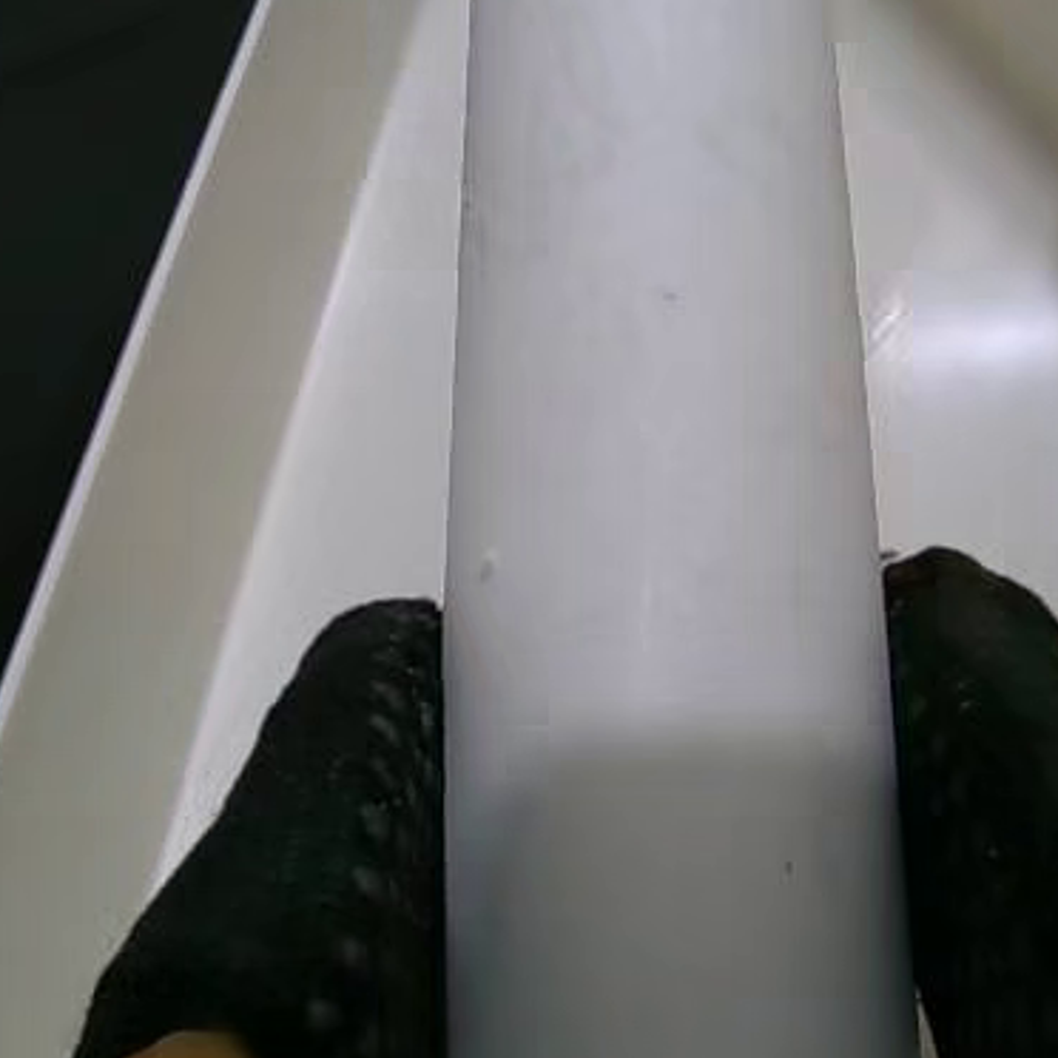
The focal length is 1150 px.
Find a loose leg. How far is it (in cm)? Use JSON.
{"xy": [664, 561], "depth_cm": 7.7}
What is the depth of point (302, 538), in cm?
18.2
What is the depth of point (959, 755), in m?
0.072
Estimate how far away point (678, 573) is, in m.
0.077
